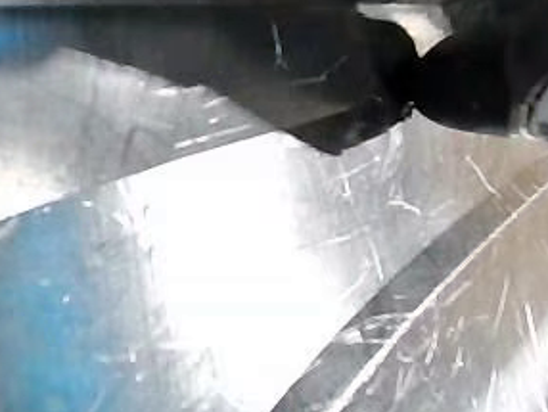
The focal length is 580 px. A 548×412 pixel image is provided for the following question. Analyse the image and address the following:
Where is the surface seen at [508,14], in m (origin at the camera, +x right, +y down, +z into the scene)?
(0.036, -0.030, 0.091)

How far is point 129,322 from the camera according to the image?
0.082 metres

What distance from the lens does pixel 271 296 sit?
0.327 feet

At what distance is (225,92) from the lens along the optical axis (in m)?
0.097

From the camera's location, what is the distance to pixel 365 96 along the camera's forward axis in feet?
0.395

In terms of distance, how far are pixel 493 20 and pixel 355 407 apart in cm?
7.1

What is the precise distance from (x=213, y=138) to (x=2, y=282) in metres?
0.040

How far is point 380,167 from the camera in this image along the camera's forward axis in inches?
4.81

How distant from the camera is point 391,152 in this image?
12.5cm

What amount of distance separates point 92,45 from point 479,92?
0.068 meters

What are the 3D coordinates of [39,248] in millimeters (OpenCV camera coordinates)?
(-31, 6, 75)

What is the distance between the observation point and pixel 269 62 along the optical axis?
4.08 inches

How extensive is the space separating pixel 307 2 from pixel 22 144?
5.9cm

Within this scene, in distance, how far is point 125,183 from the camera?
0.084m

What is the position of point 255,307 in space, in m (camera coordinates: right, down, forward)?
(-0.003, 0.016, 0.097)

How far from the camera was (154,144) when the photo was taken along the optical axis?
0.088 metres
